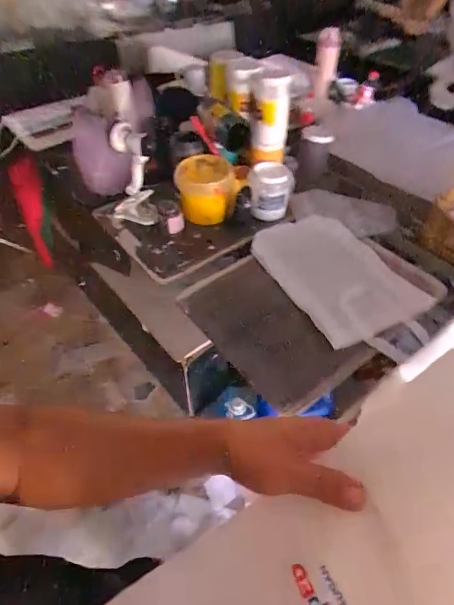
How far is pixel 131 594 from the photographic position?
1.445 feet

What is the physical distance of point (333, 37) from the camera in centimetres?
149.9

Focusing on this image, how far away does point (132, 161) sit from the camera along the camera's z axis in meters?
1.02

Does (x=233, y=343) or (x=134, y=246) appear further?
(x=134, y=246)

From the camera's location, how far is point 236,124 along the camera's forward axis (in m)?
1.16

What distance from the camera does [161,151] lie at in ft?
3.81

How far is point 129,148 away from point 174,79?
0.60m

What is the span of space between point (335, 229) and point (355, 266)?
0.13 meters

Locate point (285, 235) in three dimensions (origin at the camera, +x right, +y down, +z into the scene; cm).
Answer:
(16.6, -19.2, 109.3)

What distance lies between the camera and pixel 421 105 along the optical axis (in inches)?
83.77

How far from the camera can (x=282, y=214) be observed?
1.14 m

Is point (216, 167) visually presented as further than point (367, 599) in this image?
Yes

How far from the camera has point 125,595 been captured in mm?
440

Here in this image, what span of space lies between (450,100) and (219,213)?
178.3cm

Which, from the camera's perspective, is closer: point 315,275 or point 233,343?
point 233,343

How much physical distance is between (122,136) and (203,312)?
538 mm

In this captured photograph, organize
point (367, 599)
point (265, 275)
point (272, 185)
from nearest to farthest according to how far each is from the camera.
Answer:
point (367, 599) → point (265, 275) → point (272, 185)

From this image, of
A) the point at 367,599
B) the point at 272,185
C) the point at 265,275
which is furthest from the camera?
the point at 272,185

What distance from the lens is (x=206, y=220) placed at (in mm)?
1117

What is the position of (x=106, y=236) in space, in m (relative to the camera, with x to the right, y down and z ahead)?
(-0.368, -0.202, 1.170)

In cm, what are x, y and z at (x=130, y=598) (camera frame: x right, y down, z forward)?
(-11.0, 33.9, 43.9)

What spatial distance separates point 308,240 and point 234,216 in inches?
8.72

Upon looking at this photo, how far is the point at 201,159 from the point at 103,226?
363 mm
